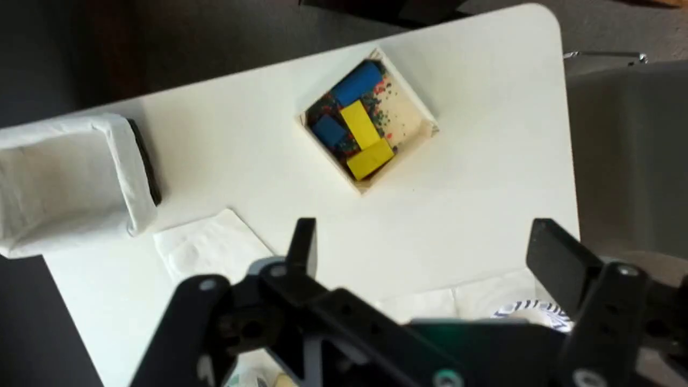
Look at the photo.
In this picture, how far from the camera is the bright yellow oblong block seen at (x=359, y=122)? 50.4 cm
What depth does the camera see the spot at pixel (x=186, y=198) at? 54.7 cm
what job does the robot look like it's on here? It looks like a tabletop pick-and-place task, maybe moving blocks into or out of a box.
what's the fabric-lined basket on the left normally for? It's for storing or carrying small items.
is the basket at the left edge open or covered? open at the top
